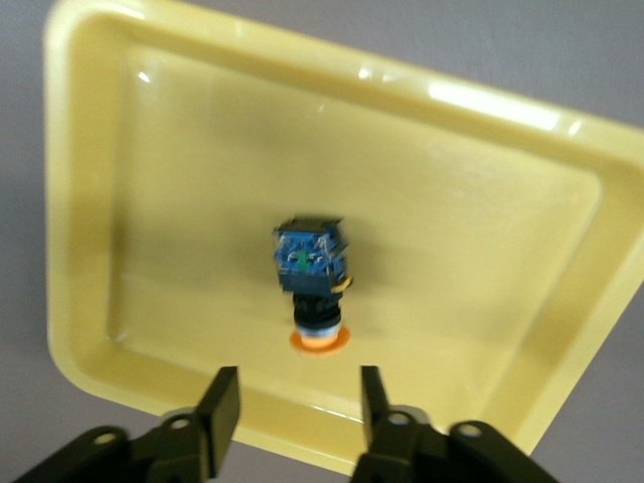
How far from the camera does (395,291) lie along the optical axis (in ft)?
0.82

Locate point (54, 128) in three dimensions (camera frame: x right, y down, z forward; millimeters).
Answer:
(-150, -64, 215)

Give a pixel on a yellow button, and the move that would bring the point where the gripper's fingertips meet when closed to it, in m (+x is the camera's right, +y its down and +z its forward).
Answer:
(309, 270), offset (0.002, -0.044, 0.060)

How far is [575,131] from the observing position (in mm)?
184

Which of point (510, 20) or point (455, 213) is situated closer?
point (510, 20)

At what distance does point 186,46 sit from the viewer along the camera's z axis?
0.20 m

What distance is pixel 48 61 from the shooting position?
7.89 inches

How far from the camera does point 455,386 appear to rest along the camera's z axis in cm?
27.0

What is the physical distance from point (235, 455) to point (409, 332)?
0.605 ft

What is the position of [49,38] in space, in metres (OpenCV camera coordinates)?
(-0.139, -0.104, 0.196)

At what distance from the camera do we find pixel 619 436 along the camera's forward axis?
0.26 m

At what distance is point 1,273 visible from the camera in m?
0.29

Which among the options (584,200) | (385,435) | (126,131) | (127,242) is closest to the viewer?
(385,435)

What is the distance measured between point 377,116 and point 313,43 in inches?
2.02

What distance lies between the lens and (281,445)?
0.903ft

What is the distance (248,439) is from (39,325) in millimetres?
186

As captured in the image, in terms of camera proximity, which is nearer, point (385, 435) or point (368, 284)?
point (385, 435)

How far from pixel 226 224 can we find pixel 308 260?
6.4 centimetres
